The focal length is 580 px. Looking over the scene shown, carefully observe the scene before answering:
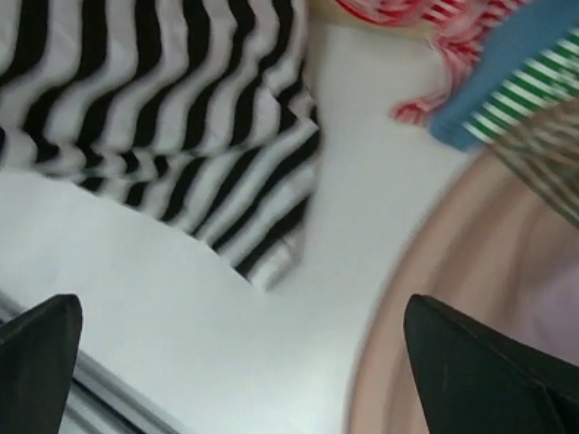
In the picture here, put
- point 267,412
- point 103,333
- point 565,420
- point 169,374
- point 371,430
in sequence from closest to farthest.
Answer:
1. point 565,420
2. point 371,430
3. point 267,412
4. point 169,374
5. point 103,333

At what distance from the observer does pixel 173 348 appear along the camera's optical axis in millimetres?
505

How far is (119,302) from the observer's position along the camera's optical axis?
54.3cm

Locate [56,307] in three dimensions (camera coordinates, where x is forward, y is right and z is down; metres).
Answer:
(0.130, -0.055, 0.021)

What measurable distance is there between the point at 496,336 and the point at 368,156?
1.283 ft

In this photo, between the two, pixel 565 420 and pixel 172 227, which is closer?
pixel 565 420

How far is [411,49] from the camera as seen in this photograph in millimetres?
516

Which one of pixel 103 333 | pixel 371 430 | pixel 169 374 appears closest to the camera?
pixel 371 430

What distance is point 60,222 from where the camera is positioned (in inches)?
23.96

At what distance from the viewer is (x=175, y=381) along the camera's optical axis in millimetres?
494

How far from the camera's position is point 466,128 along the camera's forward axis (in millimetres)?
443

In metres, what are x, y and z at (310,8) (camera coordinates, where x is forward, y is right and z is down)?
(0.549, 0.019, -0.197)

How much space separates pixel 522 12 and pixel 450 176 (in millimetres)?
127

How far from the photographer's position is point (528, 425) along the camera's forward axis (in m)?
0.088

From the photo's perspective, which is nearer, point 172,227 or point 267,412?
point 267,412

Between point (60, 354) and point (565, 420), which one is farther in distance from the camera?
point (60, 354)

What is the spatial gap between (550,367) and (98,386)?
0.500m

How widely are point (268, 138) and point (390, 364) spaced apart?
23.1 cm

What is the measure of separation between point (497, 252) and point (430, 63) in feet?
0.610

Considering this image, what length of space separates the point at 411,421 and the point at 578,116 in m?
0.205

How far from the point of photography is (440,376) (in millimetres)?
126

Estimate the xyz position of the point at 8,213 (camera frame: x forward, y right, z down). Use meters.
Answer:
(0.645, -0.328, -0.005)

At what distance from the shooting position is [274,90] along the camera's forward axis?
0.481 metres
